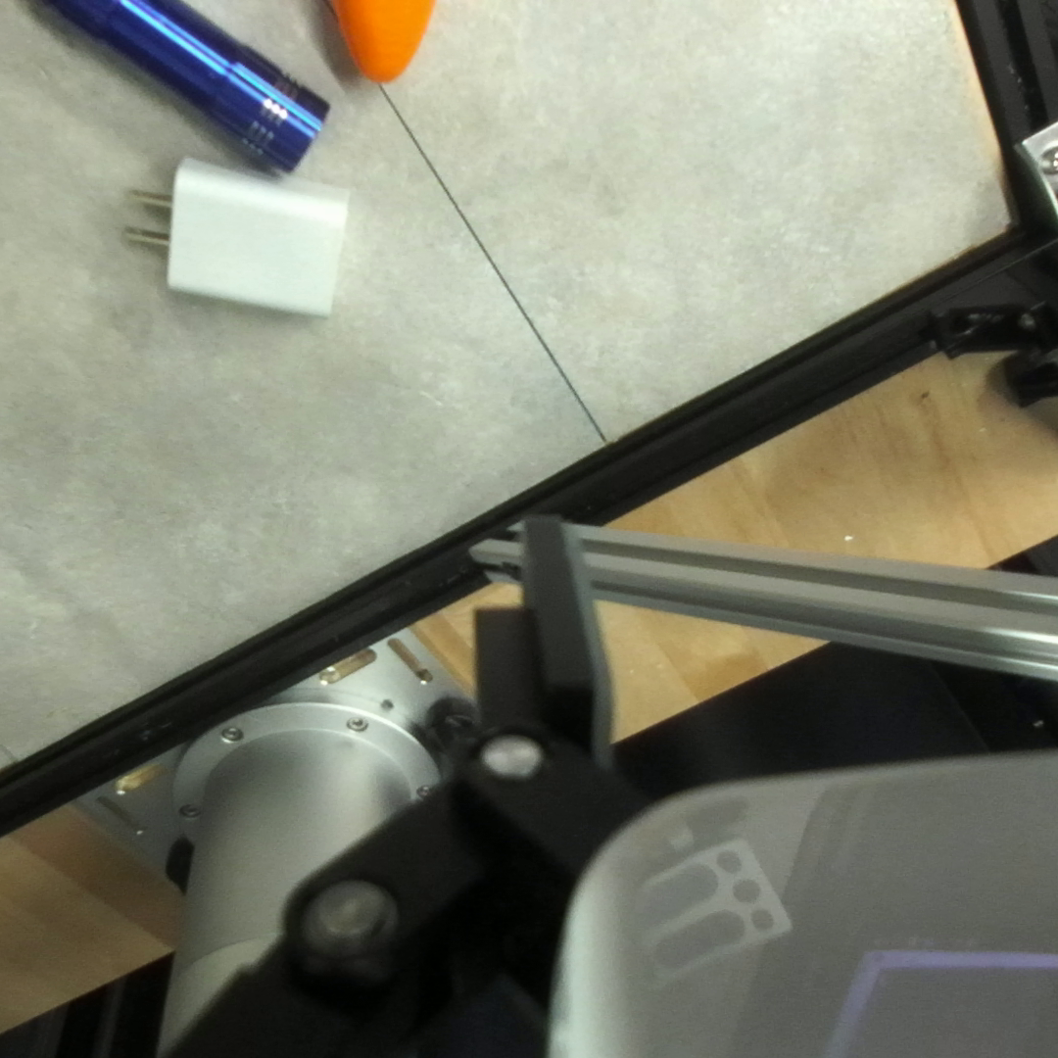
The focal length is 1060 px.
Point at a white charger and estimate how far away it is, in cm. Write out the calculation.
Position in the image: (251, 240)
Edges: (223, 298), (244, 174)
Size in pixels = sqrt((244 - 223)^2 + (298 - 174)^2) = 126 px
True size: about 3.8 cm
Depth = focal length * true size / size in pixels = 1060 * 3.8 / 126 = 32.0 cm
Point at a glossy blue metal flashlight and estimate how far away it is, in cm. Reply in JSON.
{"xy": [185, 60], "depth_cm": 30.1}
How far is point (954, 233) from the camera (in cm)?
36.7
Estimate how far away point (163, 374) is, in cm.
37.6
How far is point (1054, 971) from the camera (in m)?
0.067
